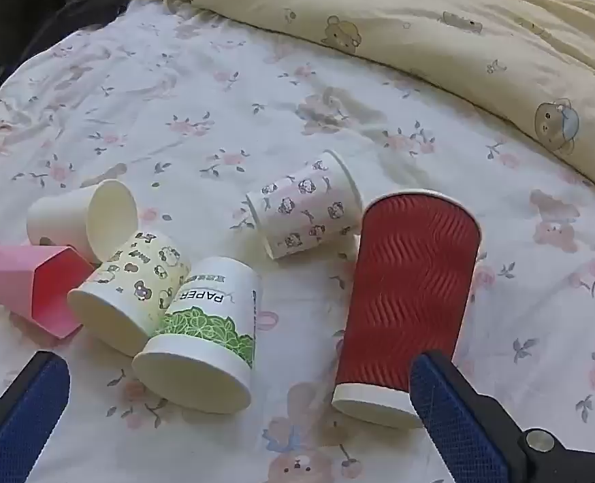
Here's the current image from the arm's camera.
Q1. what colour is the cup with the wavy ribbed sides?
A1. dark red

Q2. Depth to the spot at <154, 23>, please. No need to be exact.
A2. about 669 millimeters

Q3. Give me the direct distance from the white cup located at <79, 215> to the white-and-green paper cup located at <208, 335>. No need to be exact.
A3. about 147 millimeters

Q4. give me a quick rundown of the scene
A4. Several paper cups lie on their sides on a white floral sheet, including a tall red ribbed one, a white one with a green leafy print and a few smaller ones. A pink angular open-ended object sits at the left edge, and a cream bear-print quilt runs along the top right. Two blue-and-black gripper fingers show at the bottom corners.

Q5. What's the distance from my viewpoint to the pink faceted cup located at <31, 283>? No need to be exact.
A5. about 242 millimeters

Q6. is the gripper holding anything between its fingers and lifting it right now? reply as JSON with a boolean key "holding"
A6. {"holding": false}

